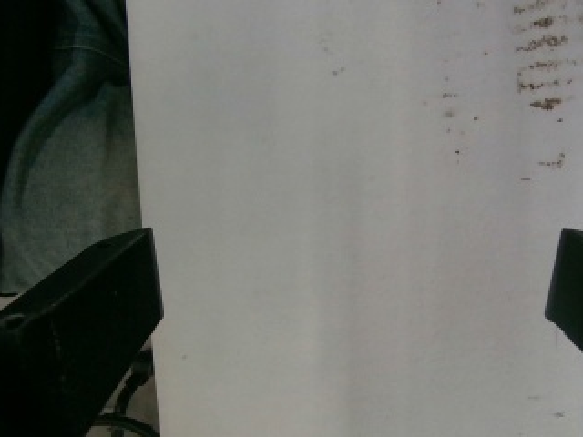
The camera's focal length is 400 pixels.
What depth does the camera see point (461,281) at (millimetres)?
225
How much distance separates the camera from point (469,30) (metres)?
0.219
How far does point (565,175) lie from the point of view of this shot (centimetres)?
21.6
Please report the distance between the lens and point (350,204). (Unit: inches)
9.1
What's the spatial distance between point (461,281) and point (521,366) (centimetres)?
6.2
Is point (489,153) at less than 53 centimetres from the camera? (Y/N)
Y.
